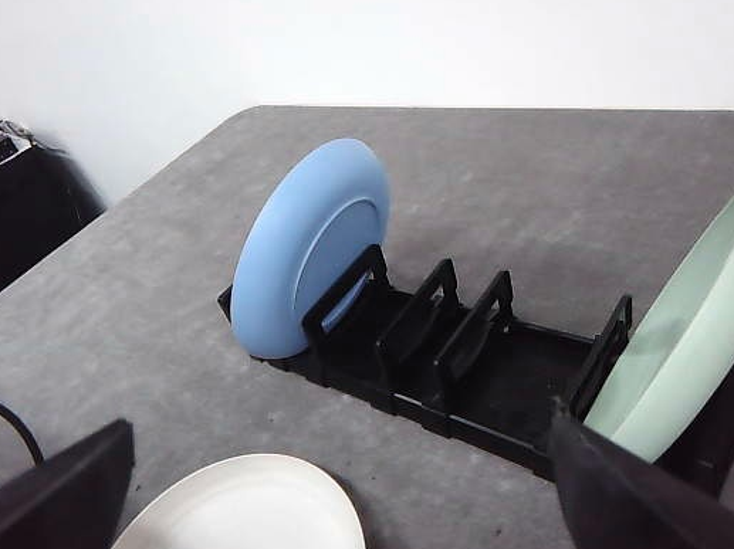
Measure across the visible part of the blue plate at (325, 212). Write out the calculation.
True span ≈ 18.3 cm
Opposite edges: (239, 340), (372, 153)
Span in the image = √((372 - 239)² + (340 - 153)²) = 229 px
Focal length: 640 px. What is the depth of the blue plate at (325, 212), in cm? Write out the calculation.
Depth = focal length × true span / span in the image = 640 × 18.3 / 229 = 51.1 cm
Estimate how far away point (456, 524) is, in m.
0.427
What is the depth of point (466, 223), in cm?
67.6
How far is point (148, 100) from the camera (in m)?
1.308
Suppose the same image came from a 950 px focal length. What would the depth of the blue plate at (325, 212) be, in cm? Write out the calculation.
Depth = focal length × true span / span in the image = 950 × 18.3 / 229 = 75.9 cm
